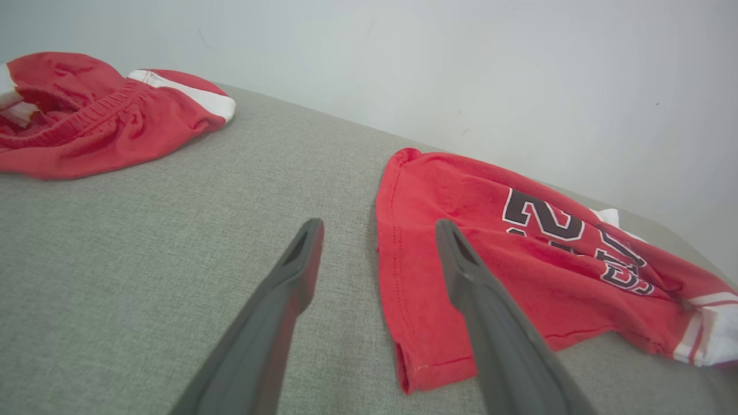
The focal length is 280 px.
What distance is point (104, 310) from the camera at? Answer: 15.1 cm
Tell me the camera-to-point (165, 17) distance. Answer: 52.7 cm
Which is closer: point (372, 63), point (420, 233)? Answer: Point (420, 233)
